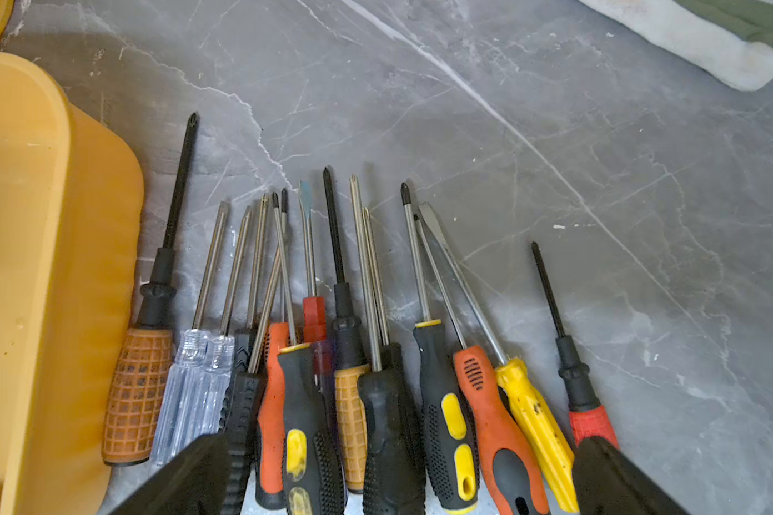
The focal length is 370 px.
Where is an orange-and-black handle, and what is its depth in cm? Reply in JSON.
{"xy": [509, 463], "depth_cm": 17.5}
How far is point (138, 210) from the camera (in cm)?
22.3
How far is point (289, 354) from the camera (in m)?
0.18
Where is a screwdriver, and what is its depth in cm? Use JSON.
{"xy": [139, 380], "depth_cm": 19.5}
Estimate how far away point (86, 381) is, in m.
0.18
